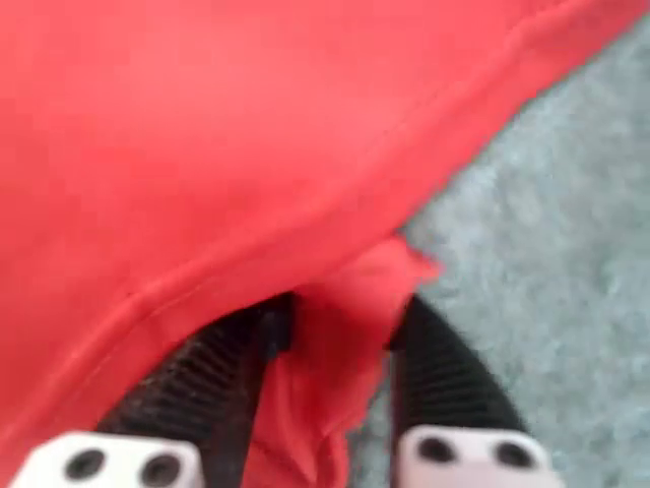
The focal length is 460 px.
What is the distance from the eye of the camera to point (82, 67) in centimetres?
10.2

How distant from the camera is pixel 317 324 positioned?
0.387 feet

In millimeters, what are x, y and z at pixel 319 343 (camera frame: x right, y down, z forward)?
(0, 27, 120)

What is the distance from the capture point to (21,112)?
4.08 inches

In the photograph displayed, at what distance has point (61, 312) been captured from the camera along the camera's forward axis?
0.115 m

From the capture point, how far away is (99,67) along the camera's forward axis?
10.2 cm

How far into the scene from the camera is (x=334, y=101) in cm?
10.1

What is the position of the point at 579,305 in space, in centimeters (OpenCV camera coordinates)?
(6.9, 1.8, 12.3)

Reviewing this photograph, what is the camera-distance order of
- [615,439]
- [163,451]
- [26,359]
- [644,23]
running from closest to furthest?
[163,451]
[644,23]
[26,359]
[615,439]

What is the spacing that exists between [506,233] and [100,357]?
4.22 inches

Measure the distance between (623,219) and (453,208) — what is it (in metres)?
0.042

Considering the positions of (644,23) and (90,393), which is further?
(90,393)

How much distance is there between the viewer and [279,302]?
11.8 cm

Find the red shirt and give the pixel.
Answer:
(255, 132)

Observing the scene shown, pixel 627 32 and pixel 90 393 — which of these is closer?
pixel 627 32

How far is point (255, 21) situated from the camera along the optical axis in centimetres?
9.8

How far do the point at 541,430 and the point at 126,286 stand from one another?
0.125 meters

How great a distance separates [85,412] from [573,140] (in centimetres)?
13.9
